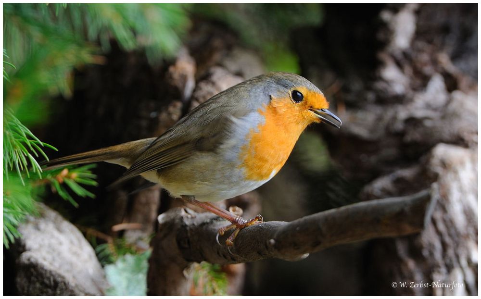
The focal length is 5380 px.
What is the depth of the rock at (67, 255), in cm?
201.2
